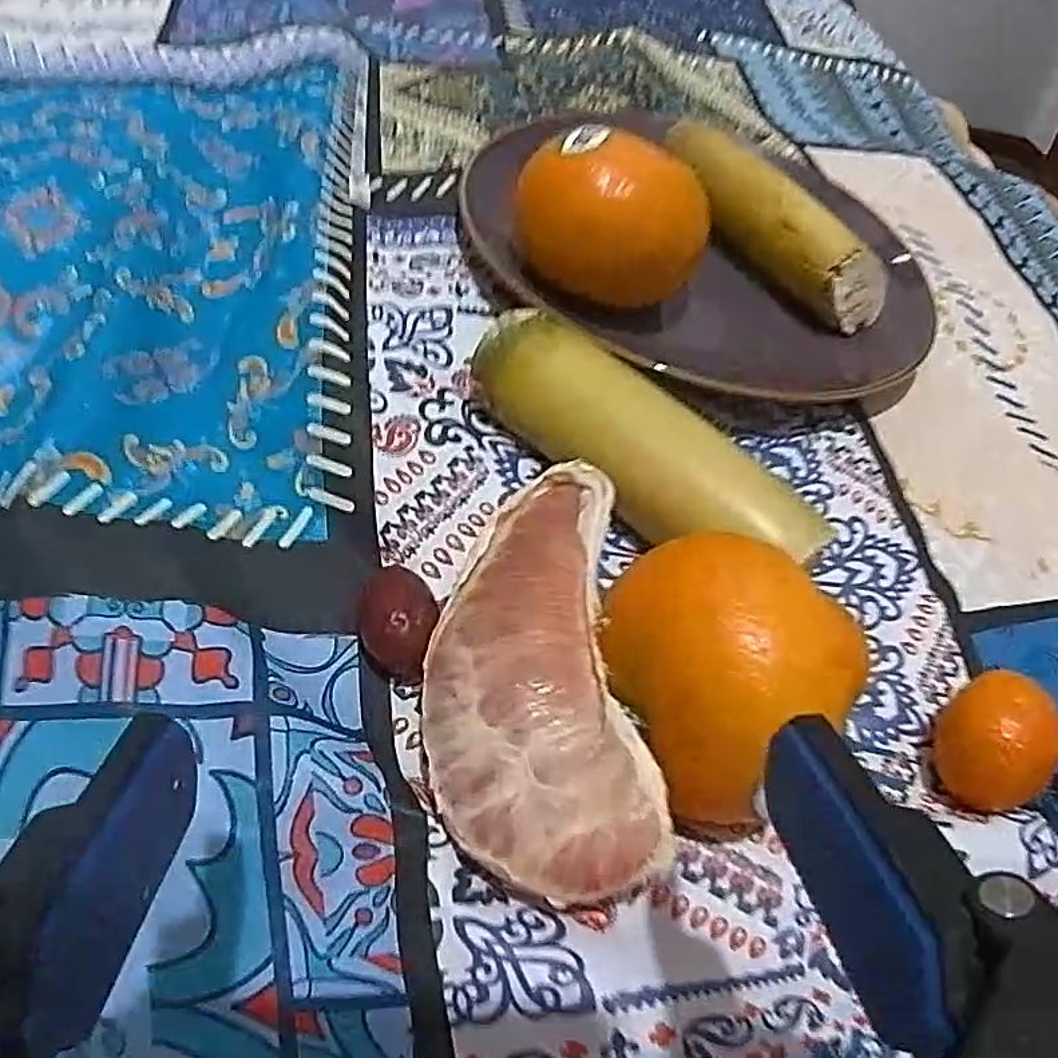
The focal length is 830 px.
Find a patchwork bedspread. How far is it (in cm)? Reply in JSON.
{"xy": [51, 421], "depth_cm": 21.3}
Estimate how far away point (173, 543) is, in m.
0.204
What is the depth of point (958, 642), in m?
0.212
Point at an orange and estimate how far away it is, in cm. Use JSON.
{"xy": [720, 640], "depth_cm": 14.9}
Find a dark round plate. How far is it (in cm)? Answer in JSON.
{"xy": [728, 331], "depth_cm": 28.3}
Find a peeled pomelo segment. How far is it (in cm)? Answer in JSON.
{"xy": [542, 777], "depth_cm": 15.5}
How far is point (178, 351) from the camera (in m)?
0.252
